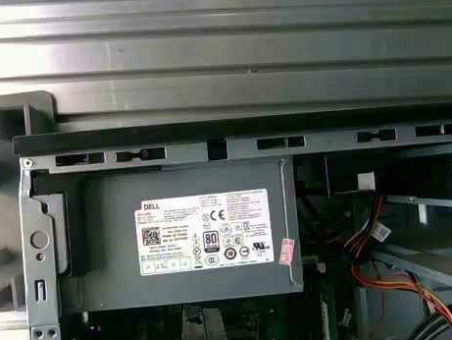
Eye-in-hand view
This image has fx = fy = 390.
(1) What size is the white sticker at column 211, row 230 along its longest edge, in inches? Answer in a sentence.
Solution: Based on the photo, the length of the white sticker at column 211, row 230 is estimated at 3.0in.
(2) How much jaw opening does the white sticker at column 211, row 230 require, in inches? Answer in a sentence.
Solution: A grasp on the white sticker at column 211, row 230 requires a jaw opening of about 1.6in.
(3) Tell me the distance from the viewpoint to the white sticker at column 211, row 230. Use inches. Answer in a sentence.
Solution: Relative to the camera, the white sticker at column 211, row 230 sits at a depth of 8.8in.
